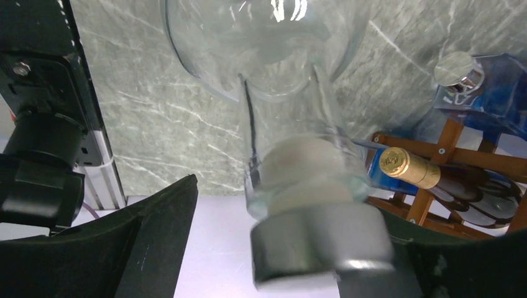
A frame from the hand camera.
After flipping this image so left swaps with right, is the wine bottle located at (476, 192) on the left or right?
left
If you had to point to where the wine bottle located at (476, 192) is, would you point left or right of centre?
right
